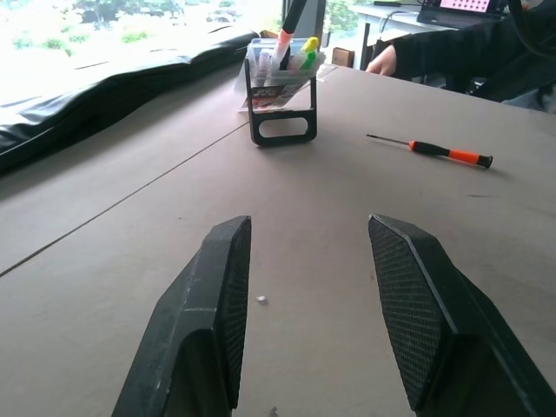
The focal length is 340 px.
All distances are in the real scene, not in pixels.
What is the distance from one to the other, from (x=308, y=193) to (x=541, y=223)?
0.21m

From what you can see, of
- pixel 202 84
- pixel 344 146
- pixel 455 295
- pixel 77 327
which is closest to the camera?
pixel 455 295

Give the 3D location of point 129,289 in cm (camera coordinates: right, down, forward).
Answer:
(-10.0, 5.3, 22.8)

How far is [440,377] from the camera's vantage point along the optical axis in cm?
6.3

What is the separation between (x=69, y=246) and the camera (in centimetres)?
25.4

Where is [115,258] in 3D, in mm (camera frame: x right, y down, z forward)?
(-119, 35, 248)

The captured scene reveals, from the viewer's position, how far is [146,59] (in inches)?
18.22

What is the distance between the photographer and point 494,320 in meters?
0.06

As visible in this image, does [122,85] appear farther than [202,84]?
No

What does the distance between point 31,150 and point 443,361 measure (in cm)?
38.3

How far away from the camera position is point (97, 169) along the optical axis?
0.34 meters

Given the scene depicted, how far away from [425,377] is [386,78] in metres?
0.63

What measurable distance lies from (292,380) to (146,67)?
0.40 m

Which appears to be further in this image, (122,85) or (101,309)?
(122,85)

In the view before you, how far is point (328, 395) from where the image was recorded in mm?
181

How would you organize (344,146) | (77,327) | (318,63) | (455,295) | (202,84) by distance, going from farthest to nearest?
(202,84) → (344,146) → (318,63) → (77,327) → (455,295)

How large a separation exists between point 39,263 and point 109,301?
6.6 cm

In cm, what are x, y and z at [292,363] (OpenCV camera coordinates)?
(0.7, 8.7, 19.4)

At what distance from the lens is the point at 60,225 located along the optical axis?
0.27 meters

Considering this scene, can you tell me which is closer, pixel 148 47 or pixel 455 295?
pixel 455 295

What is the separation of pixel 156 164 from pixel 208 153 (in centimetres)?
5.5

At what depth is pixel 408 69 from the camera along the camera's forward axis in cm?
78.2

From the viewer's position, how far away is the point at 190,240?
0.27 m
